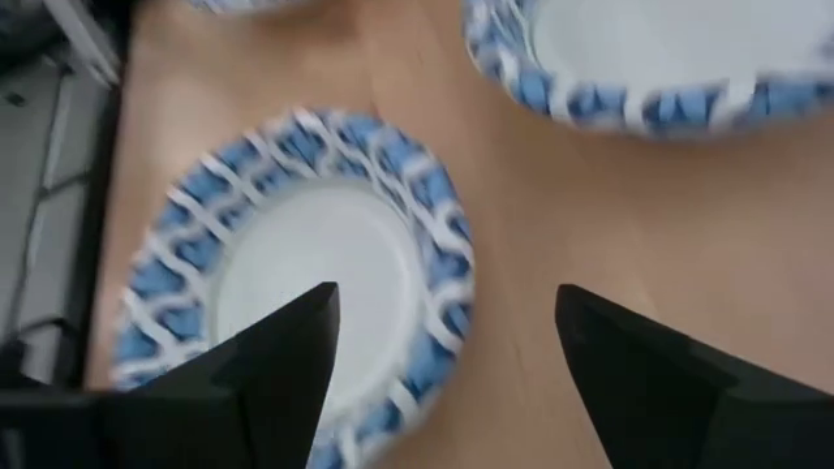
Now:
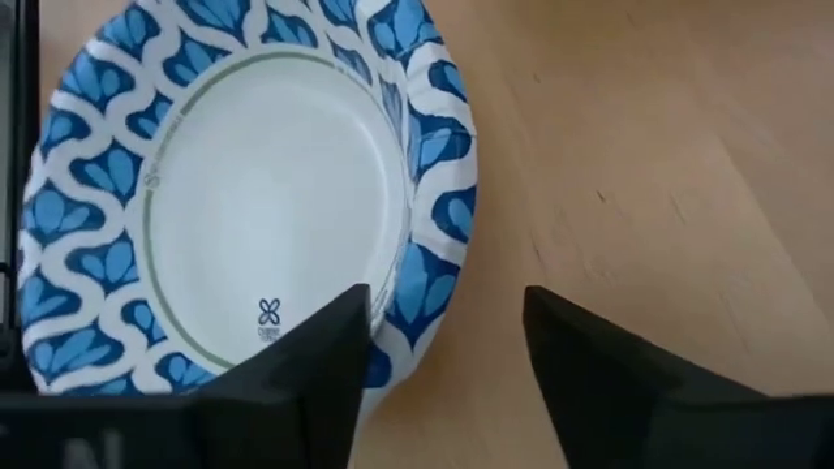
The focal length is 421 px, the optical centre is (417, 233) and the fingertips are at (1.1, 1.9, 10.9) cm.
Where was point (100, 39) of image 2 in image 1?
[215, 157]
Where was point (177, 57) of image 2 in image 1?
[266, 176]
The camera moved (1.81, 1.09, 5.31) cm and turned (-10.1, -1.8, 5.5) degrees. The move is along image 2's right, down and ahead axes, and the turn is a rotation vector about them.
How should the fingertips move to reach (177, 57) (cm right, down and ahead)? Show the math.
Same point in image 1: (266, 176)
Lens distortion: small
Corrected for the turn = (266, 176) rotated by (10.1, 1.8, -5.5) degrees = (267, 114)
Shift in x = 267 - 177 = 90 px
Pixels from centre = 267 - 417 = -150 px
Depth = (focal length · move right - pixels from centre · move ahead) / shift = (421 · 1.81 - (-150) · 5.31) / 90 = (762.01 - (-796.5)) / 90 = 1558.51 / 90 = 17.3 cm
Right of the camera ≈ -10.0 cm
Down from the camera ≈ -7.3 cm
Offset = (right, down, depth) - fingertips = (-10.0, -7.3, 17.3) - (1.1, 1.9, 10.9) = (-11.1, -9.2, 6.4) cm
Between the fingers? no
